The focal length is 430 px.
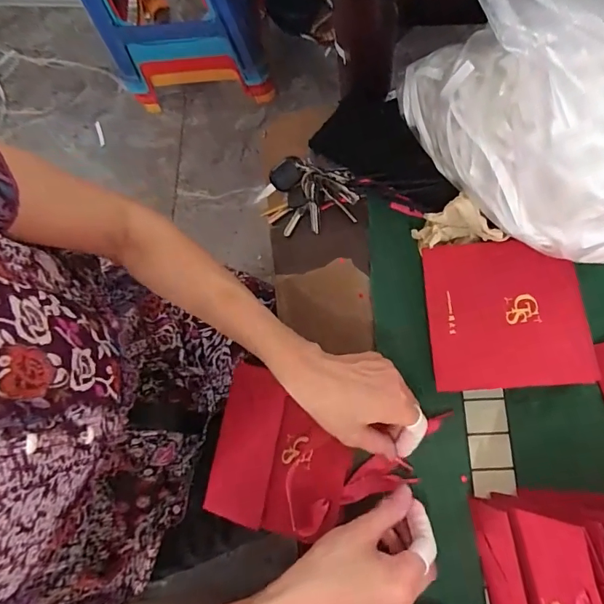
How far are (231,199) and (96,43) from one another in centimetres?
62.7

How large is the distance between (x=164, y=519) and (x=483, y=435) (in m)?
0.337

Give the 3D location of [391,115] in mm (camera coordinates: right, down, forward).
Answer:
(108, -225, 493)

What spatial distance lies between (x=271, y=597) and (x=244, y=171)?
2.950 feet

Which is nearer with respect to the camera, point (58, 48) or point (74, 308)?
point (74, 308)

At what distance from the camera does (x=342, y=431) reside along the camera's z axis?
0.378 m

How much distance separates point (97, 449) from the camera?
1.269 ft

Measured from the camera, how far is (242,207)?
3.400 feet

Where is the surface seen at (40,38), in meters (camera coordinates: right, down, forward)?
(-0.739, -0.755, 1.255)

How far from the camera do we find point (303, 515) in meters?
0.409

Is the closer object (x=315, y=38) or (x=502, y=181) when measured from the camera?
(x=502, y=181)

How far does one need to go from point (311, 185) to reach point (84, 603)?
18.86 inches

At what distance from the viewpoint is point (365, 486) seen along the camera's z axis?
1.366 ft

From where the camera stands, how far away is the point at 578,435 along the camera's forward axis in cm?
41.2

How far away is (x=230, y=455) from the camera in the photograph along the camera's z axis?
18.31 inches

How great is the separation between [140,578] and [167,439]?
0.468 ft

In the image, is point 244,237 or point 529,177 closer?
point 529,177

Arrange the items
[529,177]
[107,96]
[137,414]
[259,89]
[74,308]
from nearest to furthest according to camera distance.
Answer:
[529,177]
[74,308]
[137,414]
[259,89]
[107,96]

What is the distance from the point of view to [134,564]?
1.663 ft

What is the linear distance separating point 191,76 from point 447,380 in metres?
0.941

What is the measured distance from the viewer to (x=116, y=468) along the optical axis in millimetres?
474

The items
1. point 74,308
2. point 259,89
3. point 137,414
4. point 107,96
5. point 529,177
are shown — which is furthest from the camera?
point 107,96

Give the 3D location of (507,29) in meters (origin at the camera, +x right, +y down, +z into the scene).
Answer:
(0.129, -0.172, 0.245)
